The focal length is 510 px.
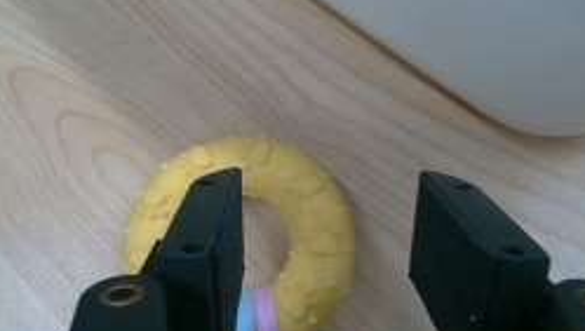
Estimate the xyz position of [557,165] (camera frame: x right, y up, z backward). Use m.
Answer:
(0.086, 0.000, -0.166)

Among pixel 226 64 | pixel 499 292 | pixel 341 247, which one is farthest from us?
pixel 226 64

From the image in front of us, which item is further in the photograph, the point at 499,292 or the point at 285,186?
the point at 285,186

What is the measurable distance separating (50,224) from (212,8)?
0.324 feet

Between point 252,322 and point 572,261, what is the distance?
3.90 inches

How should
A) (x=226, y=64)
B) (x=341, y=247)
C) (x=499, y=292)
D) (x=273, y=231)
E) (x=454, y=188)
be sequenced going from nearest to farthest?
1. (x=499, y=292)
2. (x=454, y=188)
3. (x=341, y=247)
4. (x=273, y=231)
5. (x=226, y=64)

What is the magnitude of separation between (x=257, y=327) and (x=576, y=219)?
4.13 inches

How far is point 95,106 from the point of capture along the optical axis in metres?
0.19

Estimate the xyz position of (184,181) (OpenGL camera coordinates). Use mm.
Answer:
(-32, -5, -149)

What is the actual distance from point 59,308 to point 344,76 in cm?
12.3

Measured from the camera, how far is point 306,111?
17.9 cm

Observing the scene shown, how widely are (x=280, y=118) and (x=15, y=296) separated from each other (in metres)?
0.10

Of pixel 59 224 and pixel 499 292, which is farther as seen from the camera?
pixel 59 224

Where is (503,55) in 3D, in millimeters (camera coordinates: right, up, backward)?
(56, 29, -137)

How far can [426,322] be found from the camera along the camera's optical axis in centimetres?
15.0

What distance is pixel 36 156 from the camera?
180 millimetres

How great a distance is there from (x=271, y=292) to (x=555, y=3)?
0.318ft

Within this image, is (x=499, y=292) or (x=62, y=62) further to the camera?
(x=62, y=62)

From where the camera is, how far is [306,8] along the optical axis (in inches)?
7.68

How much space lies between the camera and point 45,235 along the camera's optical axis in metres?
0.17

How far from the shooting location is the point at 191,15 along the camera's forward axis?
198 mm

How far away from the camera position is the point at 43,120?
7.28 inches

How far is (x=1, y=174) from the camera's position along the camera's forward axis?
17.8 cm
